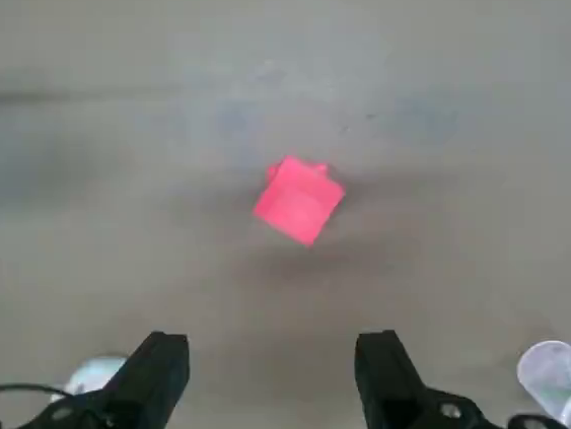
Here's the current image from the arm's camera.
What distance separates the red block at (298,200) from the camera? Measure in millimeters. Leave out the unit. 352
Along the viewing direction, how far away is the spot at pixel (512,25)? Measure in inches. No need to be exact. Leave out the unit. 17
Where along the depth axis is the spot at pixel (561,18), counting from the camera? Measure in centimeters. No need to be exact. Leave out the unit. 43
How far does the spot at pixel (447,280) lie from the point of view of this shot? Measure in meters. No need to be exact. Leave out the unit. 0.49
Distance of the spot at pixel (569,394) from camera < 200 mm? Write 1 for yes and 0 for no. 0
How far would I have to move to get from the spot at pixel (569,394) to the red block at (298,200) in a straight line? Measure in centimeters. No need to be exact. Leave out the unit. 38
